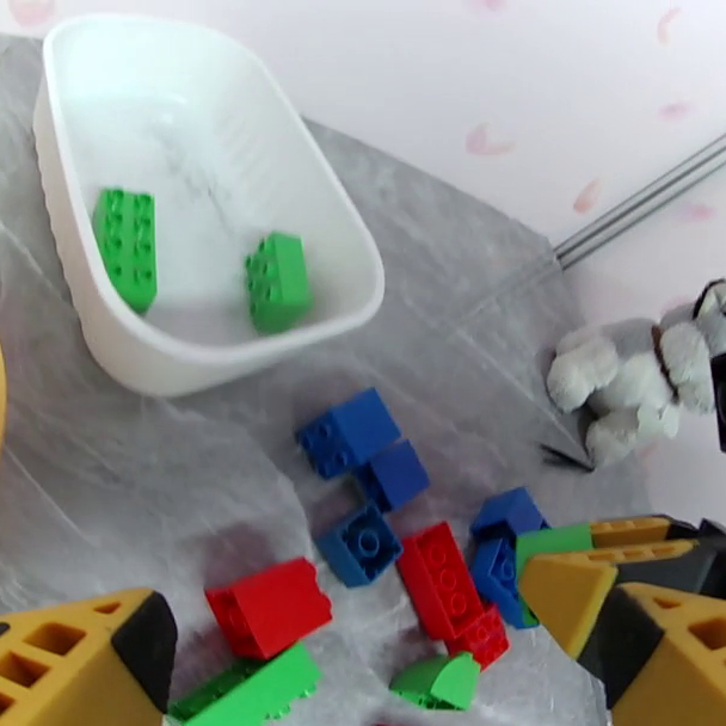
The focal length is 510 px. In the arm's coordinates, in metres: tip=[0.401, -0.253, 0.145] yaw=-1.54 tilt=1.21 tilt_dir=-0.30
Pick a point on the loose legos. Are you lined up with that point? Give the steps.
Loose legos: at (361, 436)
Going straight down, the gripper lands at: (178, 632)
Gap right in the picture ≈ 0.070 m
Gap up in the picture ≈ 0.107 m
Picture right, in the arm's axes = (cos(yaw), sin(yaw)) = (cos(-1.54), sin(-1.54)) = (0.031, -1.000)
Picture up, in the arm's axes = (-sin(yaw), cos(yaw)) = (1.000, 0.031)
Move = gap right * picture right + gap up * picture up = 0.070 * (0.031, -1.000) + 0.107 * (1.000, 0.031) = (0.109, -0.067) m
Target = tip + move = (0.401, -0.253) + (0.109, -0.067) = (0.510, -0.320) m
Length of the move = sqrt(0.109^2 + (-0.067)^2) = 0.128 m
Lined up (within 0.02 m)? 0.128 >= 0.02, so no
